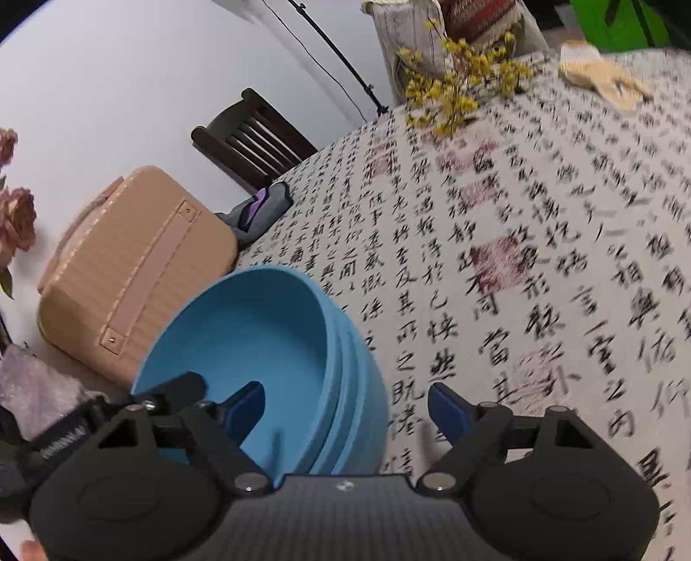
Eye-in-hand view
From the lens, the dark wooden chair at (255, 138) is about 88.6 cm away.
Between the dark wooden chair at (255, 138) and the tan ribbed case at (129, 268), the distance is 72.3 cm.
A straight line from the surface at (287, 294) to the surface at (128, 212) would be 35.3 cm long.
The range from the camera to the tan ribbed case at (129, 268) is 35.7 cm.
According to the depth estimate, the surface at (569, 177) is 21.2 cm from the camera.
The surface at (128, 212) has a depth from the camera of 36.4 cm.
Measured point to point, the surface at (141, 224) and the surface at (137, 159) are 34.9 cm apart.
